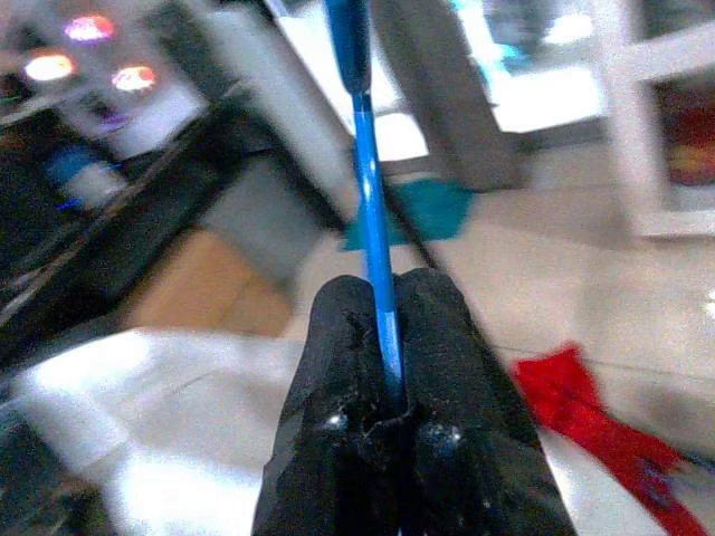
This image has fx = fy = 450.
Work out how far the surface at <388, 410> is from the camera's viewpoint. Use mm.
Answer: 64 millimetres
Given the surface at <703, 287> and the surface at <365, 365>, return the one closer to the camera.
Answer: the surface at <365, 365>
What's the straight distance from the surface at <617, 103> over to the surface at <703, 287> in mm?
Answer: 404 millimetres
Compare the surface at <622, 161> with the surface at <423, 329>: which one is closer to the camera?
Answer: the surface at <423, 329>
